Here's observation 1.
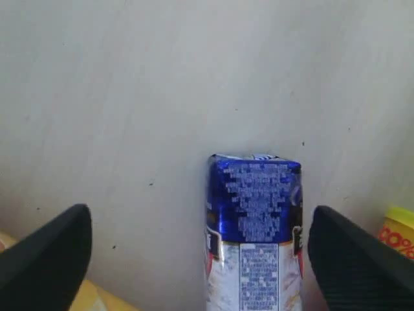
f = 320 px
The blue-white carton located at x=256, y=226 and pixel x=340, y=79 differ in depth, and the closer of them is the blue-white carton located at x=256, y=226.
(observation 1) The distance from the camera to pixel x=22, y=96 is 18.1 cm.
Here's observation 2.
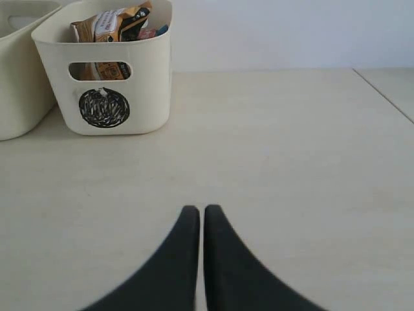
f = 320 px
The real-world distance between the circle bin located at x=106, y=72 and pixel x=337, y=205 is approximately 34.8 cm.
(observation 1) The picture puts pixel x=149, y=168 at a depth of 18.7 cm.
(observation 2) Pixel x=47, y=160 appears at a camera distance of 43.2 cm.
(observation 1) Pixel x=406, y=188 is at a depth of 19.9 cm.
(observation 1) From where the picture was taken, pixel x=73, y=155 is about 18.4 cm away.
